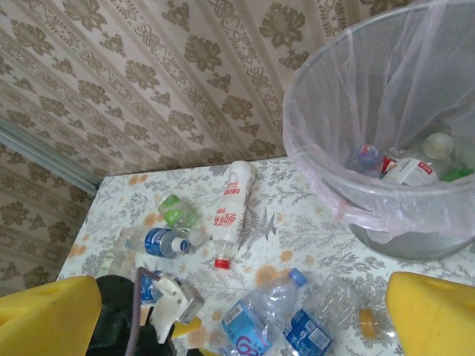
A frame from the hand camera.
Operator: my fingertips and the bin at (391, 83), less than 0.26 m apart? (Y/N)
Robot: N.
